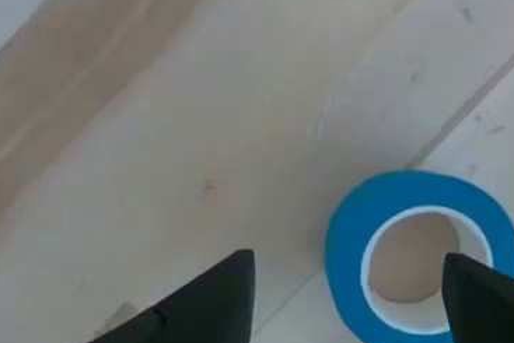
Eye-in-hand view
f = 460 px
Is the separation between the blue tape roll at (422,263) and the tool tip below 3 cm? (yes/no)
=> no
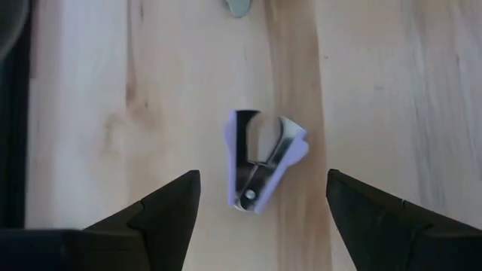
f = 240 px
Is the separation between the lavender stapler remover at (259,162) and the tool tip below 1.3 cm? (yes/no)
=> no
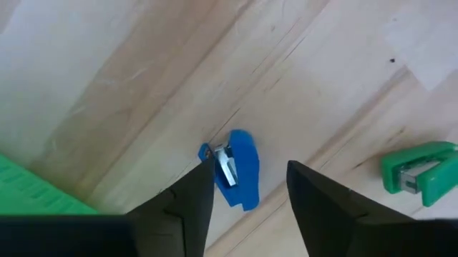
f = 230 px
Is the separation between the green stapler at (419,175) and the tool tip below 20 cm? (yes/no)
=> yes
